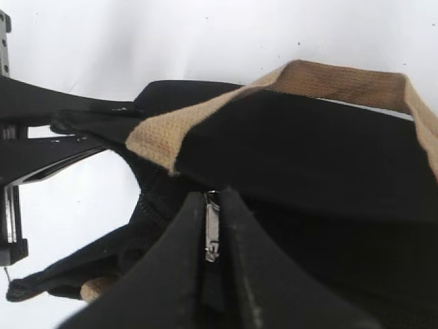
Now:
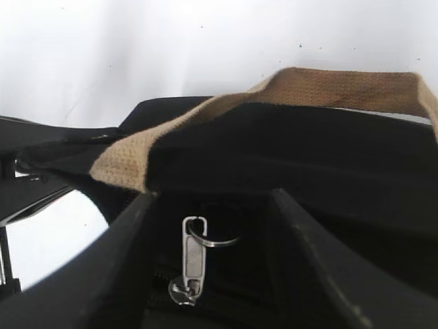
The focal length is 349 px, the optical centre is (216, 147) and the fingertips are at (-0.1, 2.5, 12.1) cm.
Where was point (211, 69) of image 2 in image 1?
[213, 56]
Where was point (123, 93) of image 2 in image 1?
[125, 74]
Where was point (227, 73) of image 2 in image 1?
[229, 62]
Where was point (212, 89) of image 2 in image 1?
[213, 75]
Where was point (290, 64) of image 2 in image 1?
[296, 57]
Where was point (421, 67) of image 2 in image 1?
[407, 67]
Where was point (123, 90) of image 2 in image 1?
[125, 72]
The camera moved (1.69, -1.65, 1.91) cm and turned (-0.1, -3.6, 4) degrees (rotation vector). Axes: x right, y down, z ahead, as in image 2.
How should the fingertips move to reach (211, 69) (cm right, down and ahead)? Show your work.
In image 1: (213, 56)
Lens distortion: small
Corrected for the turn = (213, 56) rotated by (0.1, 3.6, -4) degrees = (229, 55)
Parallax in x = 229 − 211 = 18 px
Pixels from centre = 229 − 216 = 13 px
Depth = (focal length × move right − pixels from centre × move ahead) / parallax = (349 × 1.69 − 13 × 1.91) / 18 = (589.81 − 24.83) / 18 = 564.98 / 18 = 31.4 cm
Right of the camera = (x − centre x) × depth / focal length = (211 − 216) × 31.4 / 349 = -0.4 cm
Down from the camera = (y − centre y) × depth / focal length = (69 − 147) × 31.4 / 349 = -7.0 cm
Offset = (right, down, depth) − fingertips = (-0.4, -7.0, 31.4) − (-0.1, 2.5, 12.1) = (-0.3, -9.5, 19.3) cm
Between the fingers? no
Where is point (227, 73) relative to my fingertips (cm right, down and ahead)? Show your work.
In image 1: (229, 62)
Lens distortion: small
Corrected for the turn = (229, 62) rotated by (0.1, 3.6, -4) degrees = (245, 60)
Parallax in x = 245 − 227 = 18 px
Pixels from centre = 245 − 216 = 29 px
Depth = (focal length × move right − pixels from centre × move ahead) / parallax = (349 × 1.69 − 29 × 1.91) / 18 = (589.81 − 55.39) / 18 = 534.42 / 18 = 29.7 cm
Right of the camera = (x − centre x) × depth / focal length = (227 − 216) × 29.7 / 349 = 0.9 cm
Down from the camera = (y − centre y) × depth / focal length = (73 − 147) × 29.7 / 349 = -6.3 cm
Offset = (right, down, depth) − fingertips = (0.9, -6.3, 29.7) − (-0.1, 2.5, 12.1) = (1.0, -8.8, 17.6) cm
Between the fingers? no
